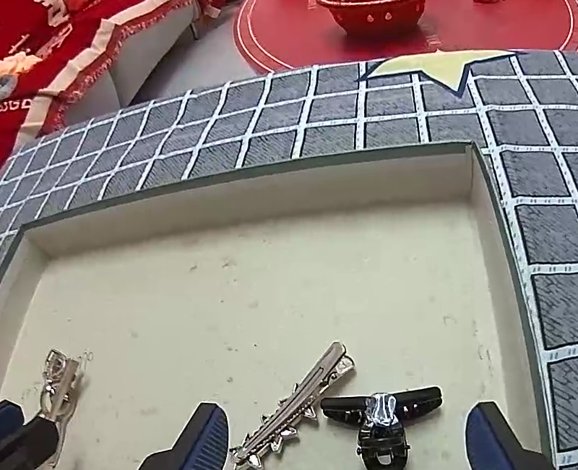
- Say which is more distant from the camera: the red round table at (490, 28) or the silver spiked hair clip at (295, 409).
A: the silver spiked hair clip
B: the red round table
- B
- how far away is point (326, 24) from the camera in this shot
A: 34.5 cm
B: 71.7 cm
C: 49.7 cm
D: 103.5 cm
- B
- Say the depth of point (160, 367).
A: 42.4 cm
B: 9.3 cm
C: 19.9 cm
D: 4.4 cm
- C
